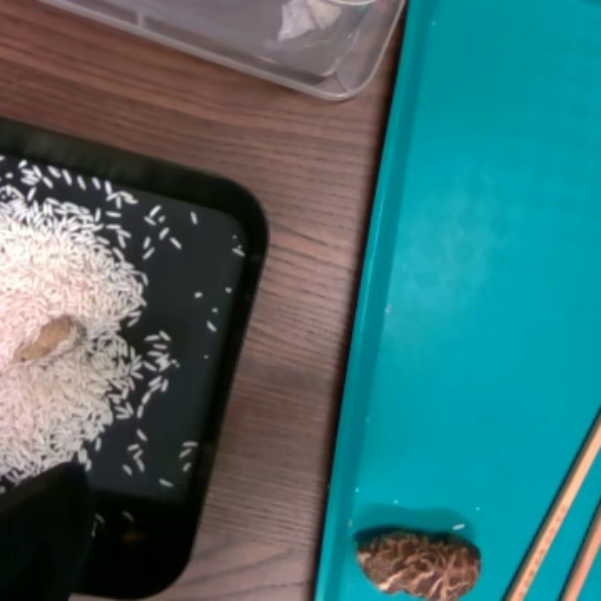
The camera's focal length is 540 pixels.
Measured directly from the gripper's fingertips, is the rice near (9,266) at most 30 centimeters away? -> yes
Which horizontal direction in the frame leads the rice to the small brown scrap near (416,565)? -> right
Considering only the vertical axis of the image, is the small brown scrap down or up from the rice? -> down
